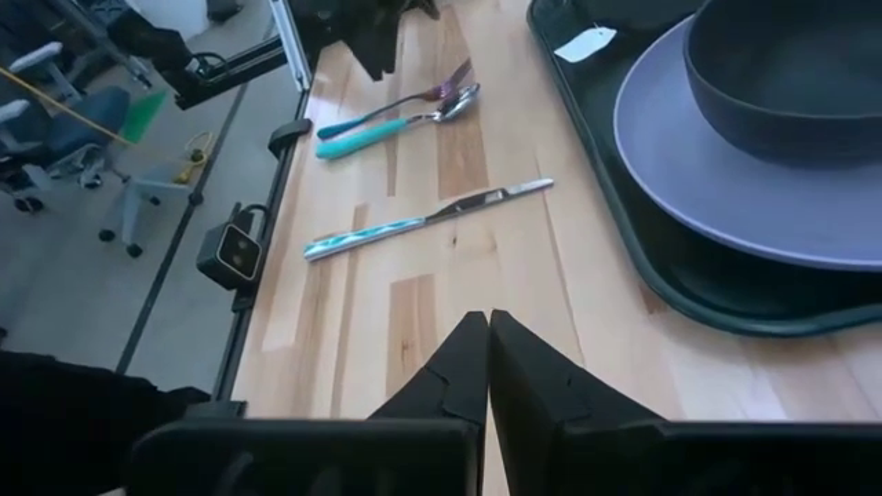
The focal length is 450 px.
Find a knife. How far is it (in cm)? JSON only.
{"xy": [332, 245], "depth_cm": 40.3}
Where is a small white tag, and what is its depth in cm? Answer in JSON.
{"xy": [596, 36], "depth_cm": 41.5}
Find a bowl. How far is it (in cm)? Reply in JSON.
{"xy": [782, 55], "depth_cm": 28.8}
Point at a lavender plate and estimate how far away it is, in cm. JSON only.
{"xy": [794, 214], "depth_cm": 25.8}
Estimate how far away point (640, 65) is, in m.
0.336
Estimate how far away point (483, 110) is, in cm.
44.5
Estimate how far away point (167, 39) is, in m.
0.706
